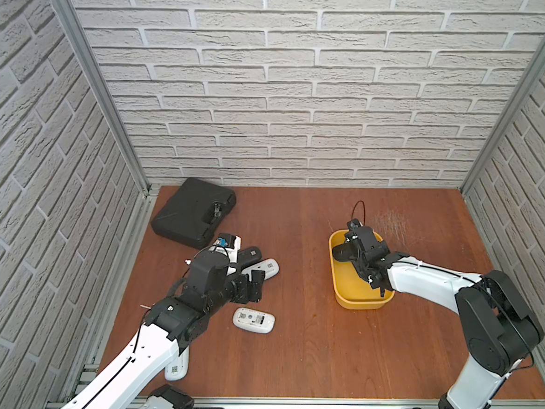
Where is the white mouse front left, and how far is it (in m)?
(177, 369), 0.813 m
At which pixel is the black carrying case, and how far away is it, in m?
(190, 216), 1.070 m
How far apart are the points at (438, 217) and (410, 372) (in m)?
0.547
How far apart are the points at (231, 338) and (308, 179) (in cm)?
62.6
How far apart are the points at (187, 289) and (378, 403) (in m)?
0.555
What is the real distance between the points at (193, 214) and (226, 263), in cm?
52.0
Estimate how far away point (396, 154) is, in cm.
115.7
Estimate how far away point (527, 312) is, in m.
0.503
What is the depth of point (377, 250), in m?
0.759
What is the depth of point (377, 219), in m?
1.144
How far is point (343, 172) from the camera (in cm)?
121.7
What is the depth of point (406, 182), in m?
1.260
